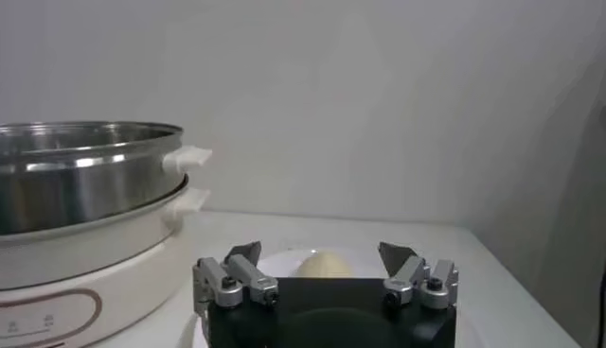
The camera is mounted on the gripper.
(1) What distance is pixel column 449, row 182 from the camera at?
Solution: That's 65.0 cm.
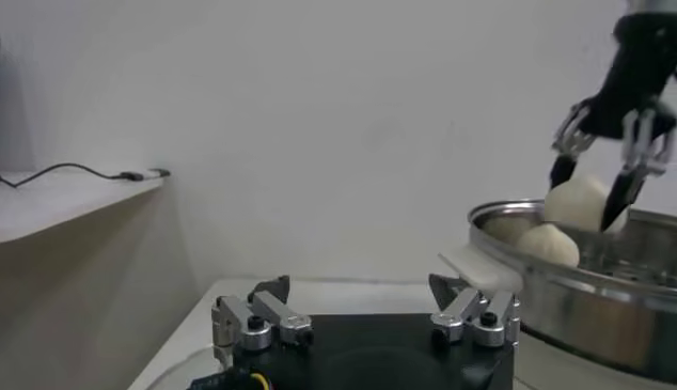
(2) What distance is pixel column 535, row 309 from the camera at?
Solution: That's 29.7 cm.
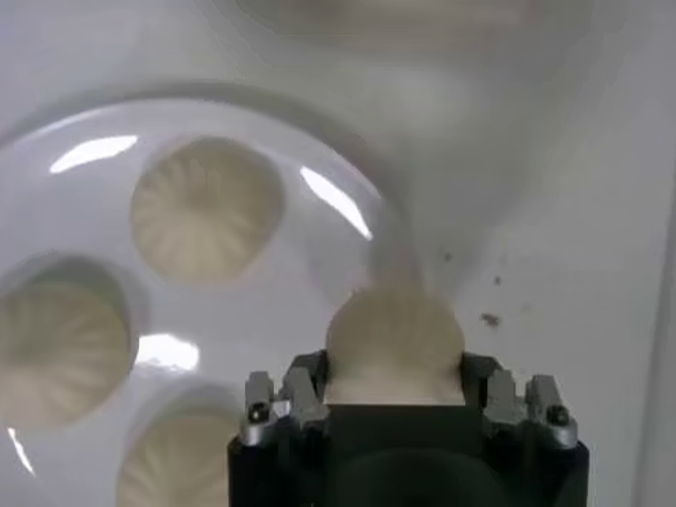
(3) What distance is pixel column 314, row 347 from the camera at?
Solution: That's 32.3 cm.
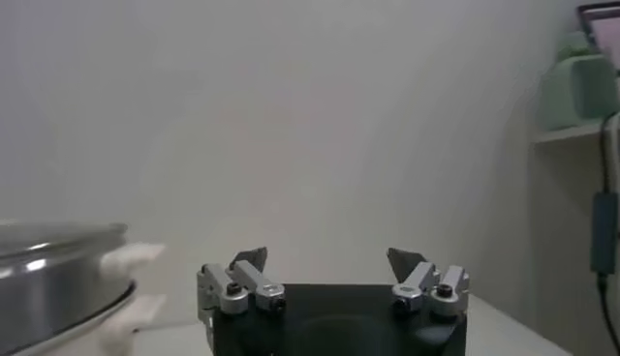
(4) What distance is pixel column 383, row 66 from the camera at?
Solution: That's 64.6 cm.
